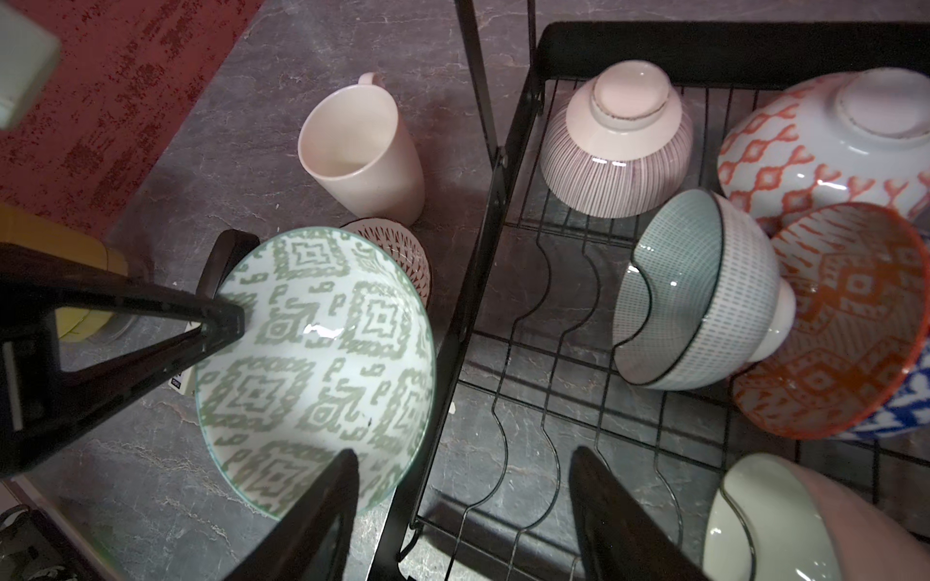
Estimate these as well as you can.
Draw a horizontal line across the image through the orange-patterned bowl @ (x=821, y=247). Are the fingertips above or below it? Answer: Below.
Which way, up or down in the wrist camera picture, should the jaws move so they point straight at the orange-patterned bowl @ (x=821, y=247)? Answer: Up.
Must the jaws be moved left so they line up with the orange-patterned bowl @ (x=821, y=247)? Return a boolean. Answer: False
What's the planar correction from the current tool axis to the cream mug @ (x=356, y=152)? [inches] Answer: Left 3.6in, then up 2.1in.
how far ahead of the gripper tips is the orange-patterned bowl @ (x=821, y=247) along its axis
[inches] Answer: 4.6in.
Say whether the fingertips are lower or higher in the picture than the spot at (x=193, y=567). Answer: Higher.
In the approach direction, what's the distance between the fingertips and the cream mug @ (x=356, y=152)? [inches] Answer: 10.1in.
